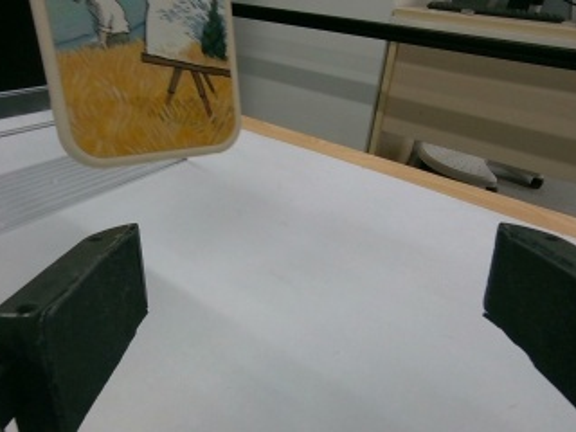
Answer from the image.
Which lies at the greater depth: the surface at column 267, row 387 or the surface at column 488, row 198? the surface at column 488, row 198
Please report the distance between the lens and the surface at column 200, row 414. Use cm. 18.4 cm
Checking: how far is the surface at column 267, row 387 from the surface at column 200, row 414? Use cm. 3.5 cm
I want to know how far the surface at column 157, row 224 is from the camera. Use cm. 31.8 cm
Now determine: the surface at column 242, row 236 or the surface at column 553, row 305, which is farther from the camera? the surface at column 242, row 236
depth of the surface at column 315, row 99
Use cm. 159.4 cm
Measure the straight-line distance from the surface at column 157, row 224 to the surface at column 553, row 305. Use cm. 29.1 cm
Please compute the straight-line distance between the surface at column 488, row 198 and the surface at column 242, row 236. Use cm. 30.4 cm
